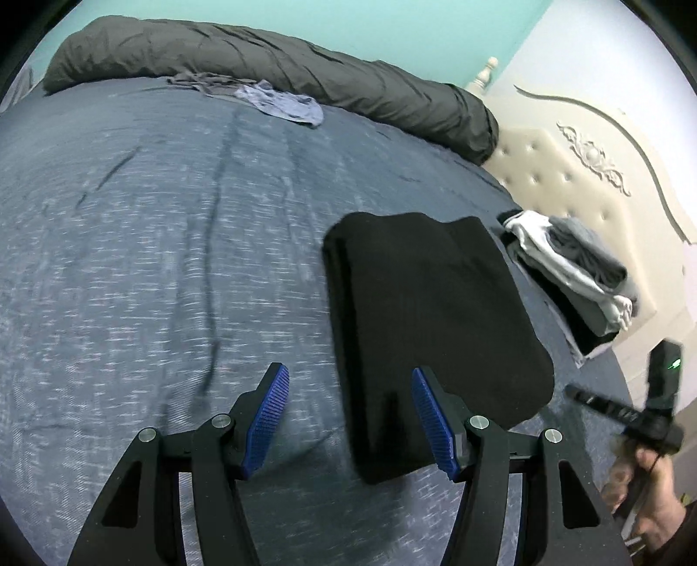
Q1. How far away does the point at (240,367) sit from the point where this was shot?
A1. 6.4 in.

Q2. More than 20 in between the camera and the point at (502,117)?
A2. Yes.

Q3. From the point at (141,263), how far is the point at (541,254)?
A3. 24.2 in.

Q4. How far is the point at (315,316) away from the point at (548,145)?
A4. 40.7 in.

Q5. Tell me if the point at (315,316) is nearer to the camera than 5 in.
A5. No.

Q6. I need to know if the point at (290,237) is closer than 5 in to the camera.
A6. No.

Q7. does the point at (141,263) sit further than 10 in away from the lens
A7. No.

Q8. Pick the farther one: the point at (548,145) or the point at (541,254).
A8. The point at (548,145).

